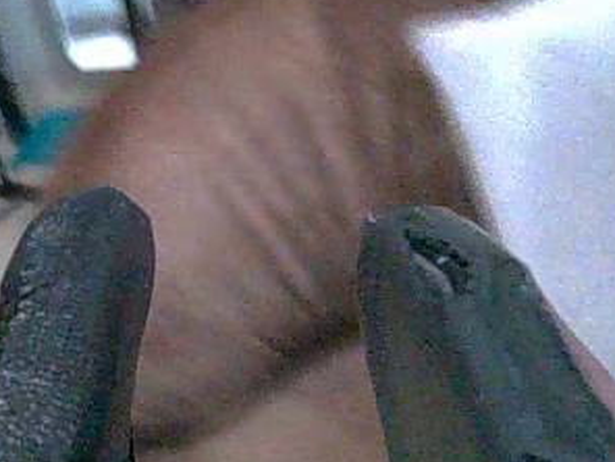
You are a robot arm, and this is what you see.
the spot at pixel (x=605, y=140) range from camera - 0.59 meters
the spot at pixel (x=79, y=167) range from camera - 0.73 meters
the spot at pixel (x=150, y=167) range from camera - 0.72 meters
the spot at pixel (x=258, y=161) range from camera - 0.76 meters
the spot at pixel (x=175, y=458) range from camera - 0.76 meters
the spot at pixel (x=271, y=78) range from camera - 0.77 meters
